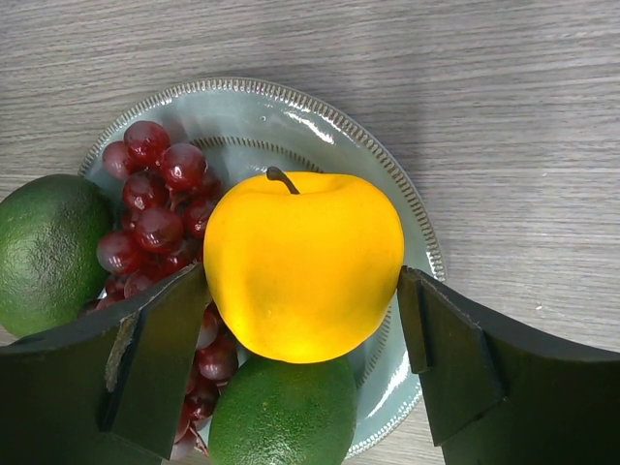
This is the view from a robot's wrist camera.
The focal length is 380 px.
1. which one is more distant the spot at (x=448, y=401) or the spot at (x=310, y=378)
Farther: the spot at (x=310, y=378)
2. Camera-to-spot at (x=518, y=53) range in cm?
Maybe 16.0 cm.
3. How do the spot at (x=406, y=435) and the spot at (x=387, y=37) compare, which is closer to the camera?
Should be the spot at (x=387, y=37).
